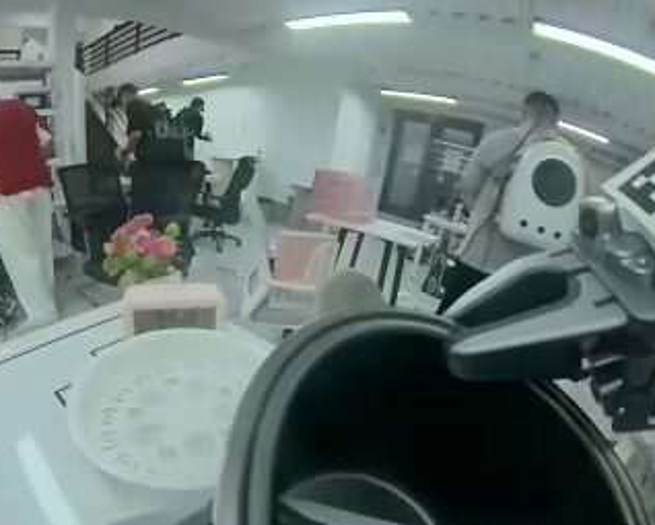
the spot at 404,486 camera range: 0.155 m.
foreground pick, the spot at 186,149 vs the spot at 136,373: The spot at 136,373.
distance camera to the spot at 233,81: 5.020 m.
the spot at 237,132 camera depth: 5.254 m.
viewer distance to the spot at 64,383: 0.255 m.
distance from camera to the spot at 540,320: 0.160 m.
